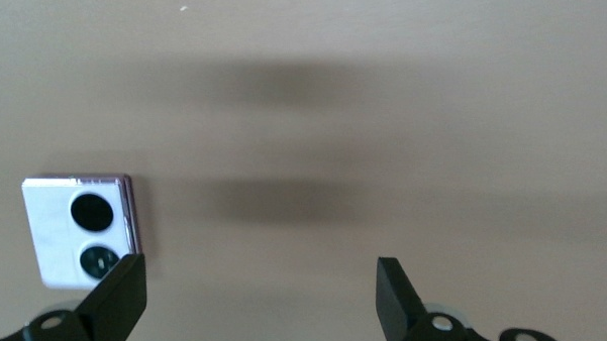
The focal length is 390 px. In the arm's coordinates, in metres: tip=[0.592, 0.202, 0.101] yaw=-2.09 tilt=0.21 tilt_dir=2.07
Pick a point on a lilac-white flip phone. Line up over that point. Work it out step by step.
Lilac-white flip phone: at (81, 230)
Where the gripper would land: (288, 167)
Error right in the picture ~ -0.147 m
Error up in the picture ~ -0.044 m
Picture right, in the arm's axes = (cos(yaw), sin(yaw)) = (cos(-2.09), sin(-2.09)) = (-0.496, -0.868)
Picture up, in the arm's axes = (-sin(yaw), cos(yaw)) = (0.868, -0.496)
Move = error right * picture right + error up * picture up = -0.147 * (-0.496, -0.868) + (-0.044) * (0.868, -0.496) = (0.035, 0.149) m
New position = tip + move = (0.592, 0.202) + (0.035, 0.149) = (0.627, 0.351) m
Distance to move = sqrt(0.035**2 + 0.149**2) = 0.153 m
Lined up before moving (within 0.02 m)? 0.153 >= 0.02, so no
